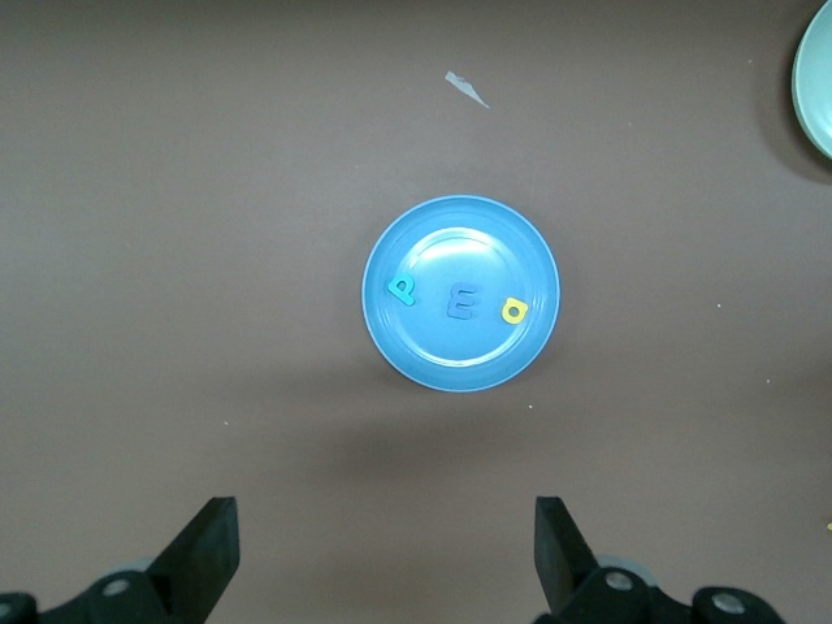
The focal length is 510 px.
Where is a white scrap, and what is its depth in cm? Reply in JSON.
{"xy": [458, 81], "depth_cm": 50.9}
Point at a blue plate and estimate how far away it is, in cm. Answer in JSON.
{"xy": [460, 293], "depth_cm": 52.4}
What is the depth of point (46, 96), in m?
0.500
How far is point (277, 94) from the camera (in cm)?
50.6
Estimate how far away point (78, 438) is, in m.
0.535
